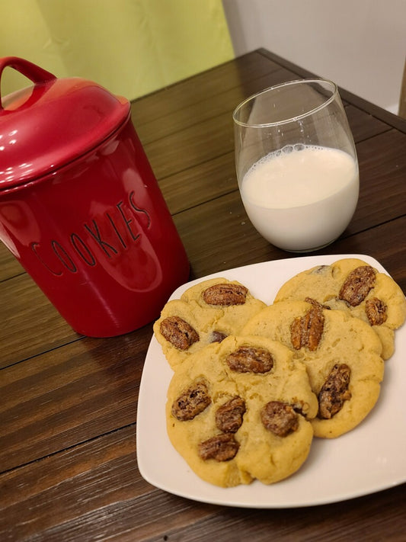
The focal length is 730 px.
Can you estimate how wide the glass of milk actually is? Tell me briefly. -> Around 8.4 cm, I'd say.
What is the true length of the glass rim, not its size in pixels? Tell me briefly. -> Roughly 7.3 cm.
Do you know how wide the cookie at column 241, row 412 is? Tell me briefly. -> 8.5 cm, roughly.
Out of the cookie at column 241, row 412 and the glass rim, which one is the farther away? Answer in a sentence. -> The glass rim sits farther back.
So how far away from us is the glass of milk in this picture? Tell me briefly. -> About 51.1 cm from the camera.
